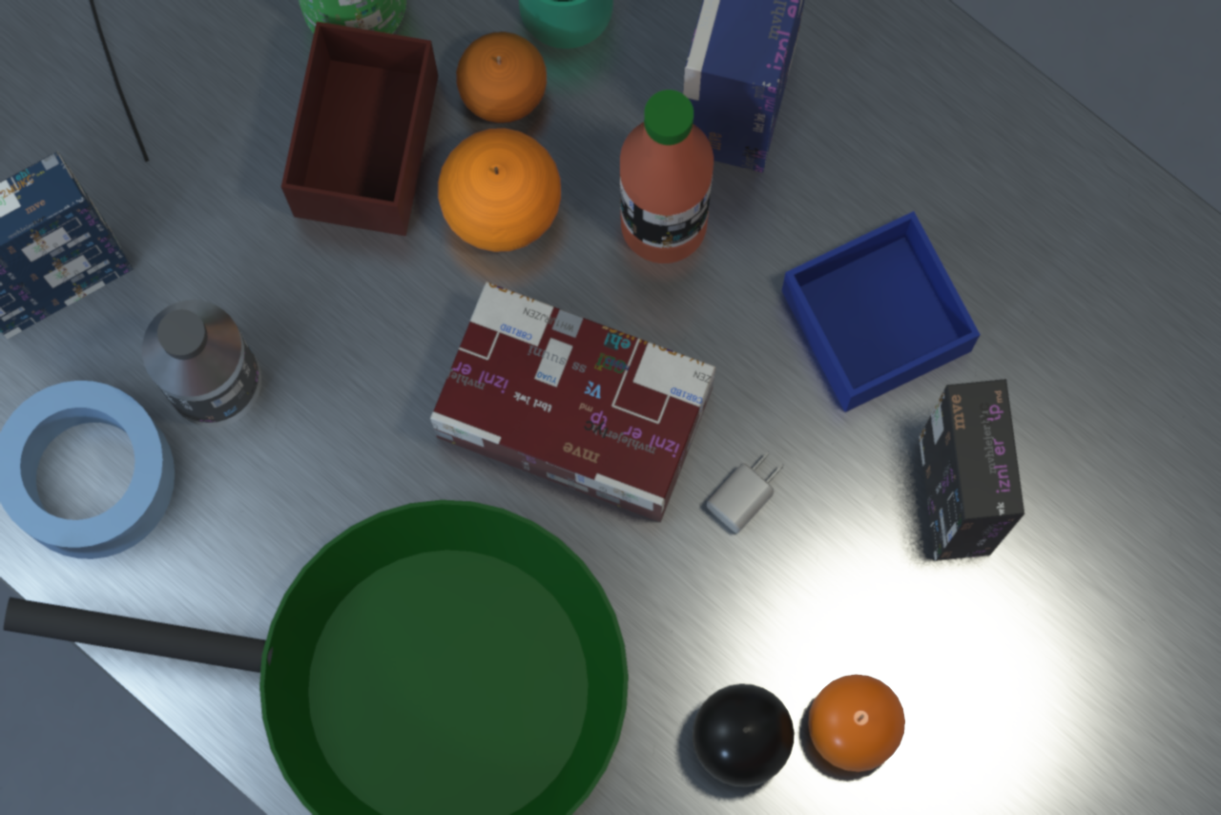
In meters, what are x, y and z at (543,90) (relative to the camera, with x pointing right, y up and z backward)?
(-0.046, 0.218, -1.805)

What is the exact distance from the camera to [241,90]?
184.2 centimetres

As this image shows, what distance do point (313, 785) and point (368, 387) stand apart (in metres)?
0.28

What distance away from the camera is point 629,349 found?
1.73 m

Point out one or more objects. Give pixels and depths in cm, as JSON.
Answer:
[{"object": "plug", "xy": [741, 496], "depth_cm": 175.2}, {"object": "bottle", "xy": [666, 181], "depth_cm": 165.7}]

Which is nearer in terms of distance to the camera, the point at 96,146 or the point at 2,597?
the point at 96,146

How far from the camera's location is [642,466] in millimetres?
1716

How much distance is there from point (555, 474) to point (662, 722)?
179mm

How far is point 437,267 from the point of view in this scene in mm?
1813

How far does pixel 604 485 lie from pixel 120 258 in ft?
1.20

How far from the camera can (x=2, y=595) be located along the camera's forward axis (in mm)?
2721

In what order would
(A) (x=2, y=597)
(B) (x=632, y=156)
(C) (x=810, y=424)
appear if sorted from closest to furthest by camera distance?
1. (B) (x=632, y=156)
2. (C) (x=810, y=424)
3. (A) (x=2, y=597)

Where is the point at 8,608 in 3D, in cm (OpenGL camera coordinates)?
(-38.7, -12.9, -168.8)

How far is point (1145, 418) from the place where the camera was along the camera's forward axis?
5.862 feet

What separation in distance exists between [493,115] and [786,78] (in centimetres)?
20.4

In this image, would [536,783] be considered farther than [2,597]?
No

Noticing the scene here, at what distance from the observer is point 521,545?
5.729 feet

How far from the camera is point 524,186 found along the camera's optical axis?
1749 mm
